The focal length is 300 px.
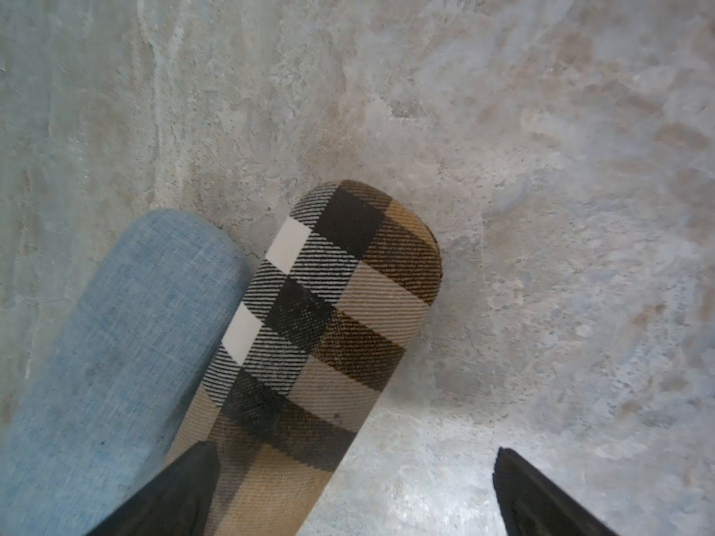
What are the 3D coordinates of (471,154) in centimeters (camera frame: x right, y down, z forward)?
(4.7, -4.3, 12.4)

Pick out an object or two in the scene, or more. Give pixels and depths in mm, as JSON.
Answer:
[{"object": "plaid case", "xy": [328, 325], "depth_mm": 96}]

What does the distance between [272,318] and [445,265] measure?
72 millimetres

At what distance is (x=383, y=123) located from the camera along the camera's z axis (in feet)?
0.433

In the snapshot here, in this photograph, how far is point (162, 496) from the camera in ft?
0.221

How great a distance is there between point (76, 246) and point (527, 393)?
0.756 feet

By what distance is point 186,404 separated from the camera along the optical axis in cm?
11.3

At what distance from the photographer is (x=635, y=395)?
0.110 metres

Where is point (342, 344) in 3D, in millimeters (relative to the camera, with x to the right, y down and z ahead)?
(-5, 23, 96)

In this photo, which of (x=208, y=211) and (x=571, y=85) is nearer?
(x=571, y=85)

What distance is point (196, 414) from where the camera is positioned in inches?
4.23

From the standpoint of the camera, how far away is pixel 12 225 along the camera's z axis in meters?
0.171

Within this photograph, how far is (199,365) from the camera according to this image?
0.111 m

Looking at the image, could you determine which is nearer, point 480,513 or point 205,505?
point 205,505

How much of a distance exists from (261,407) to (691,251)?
162mm

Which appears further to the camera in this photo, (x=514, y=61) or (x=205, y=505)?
(x=514, y=61)

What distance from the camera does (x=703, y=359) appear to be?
0.106 m

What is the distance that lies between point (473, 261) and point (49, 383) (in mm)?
178
